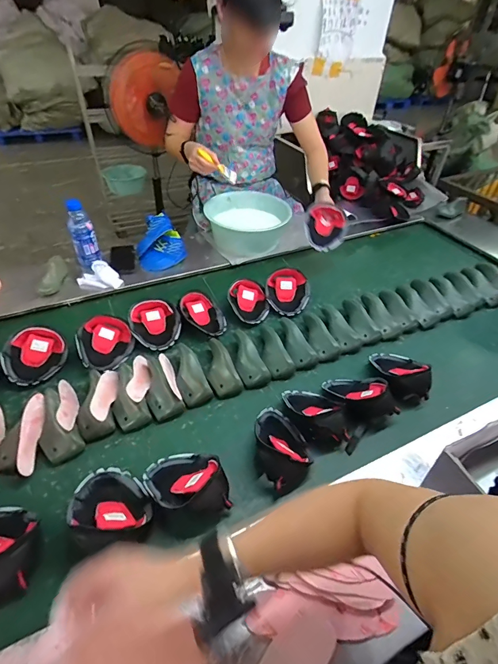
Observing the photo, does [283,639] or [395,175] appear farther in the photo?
[395,175]

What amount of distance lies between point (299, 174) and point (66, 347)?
1.432 meters

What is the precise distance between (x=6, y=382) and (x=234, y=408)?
1.755 ft

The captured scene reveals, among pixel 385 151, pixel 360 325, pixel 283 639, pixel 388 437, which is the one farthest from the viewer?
pixel 385 151

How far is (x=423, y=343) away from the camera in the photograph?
1.091 metres

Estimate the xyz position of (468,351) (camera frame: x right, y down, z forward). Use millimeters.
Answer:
(662, 60, 1070)

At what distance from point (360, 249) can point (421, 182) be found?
2.869ft

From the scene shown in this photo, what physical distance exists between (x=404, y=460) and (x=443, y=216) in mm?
1546

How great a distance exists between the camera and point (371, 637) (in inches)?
20.11

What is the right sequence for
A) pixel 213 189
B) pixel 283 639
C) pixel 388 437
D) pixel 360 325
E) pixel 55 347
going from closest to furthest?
1. pixel 283 639
2. pixel 388 437
3. pixel 55 347
4. pixel 360 325
5. pixel 213 189

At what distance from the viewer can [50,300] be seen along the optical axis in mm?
1055

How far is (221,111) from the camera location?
1200 mm

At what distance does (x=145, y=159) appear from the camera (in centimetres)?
226.7

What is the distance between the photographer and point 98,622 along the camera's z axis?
1.294 feet

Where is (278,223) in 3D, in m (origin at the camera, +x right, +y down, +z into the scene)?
(0.115, -0.429, 1.409)

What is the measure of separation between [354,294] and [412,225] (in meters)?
0.782

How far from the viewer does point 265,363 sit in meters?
0.913

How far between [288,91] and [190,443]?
123.2 centimetres

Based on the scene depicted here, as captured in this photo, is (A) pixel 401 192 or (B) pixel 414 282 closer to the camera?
(B) pixel 414 282

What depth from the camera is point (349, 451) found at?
0.760 m

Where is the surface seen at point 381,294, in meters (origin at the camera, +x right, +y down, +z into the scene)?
(0.450, -0.126, 1.208)

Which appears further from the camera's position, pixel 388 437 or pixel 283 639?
pixel 388 437

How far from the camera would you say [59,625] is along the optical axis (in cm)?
38.6
